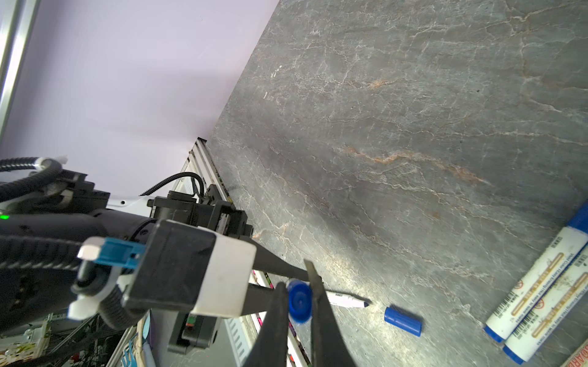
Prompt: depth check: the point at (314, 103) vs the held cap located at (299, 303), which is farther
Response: the point at (314, 103)

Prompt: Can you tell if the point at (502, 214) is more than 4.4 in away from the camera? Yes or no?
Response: yes

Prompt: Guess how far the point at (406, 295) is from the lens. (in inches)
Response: 8.9 in

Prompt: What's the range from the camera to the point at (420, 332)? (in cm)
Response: 21.1 cm

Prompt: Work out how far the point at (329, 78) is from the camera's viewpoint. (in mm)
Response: 371 mm

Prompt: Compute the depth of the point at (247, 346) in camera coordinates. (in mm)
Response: 353 mm

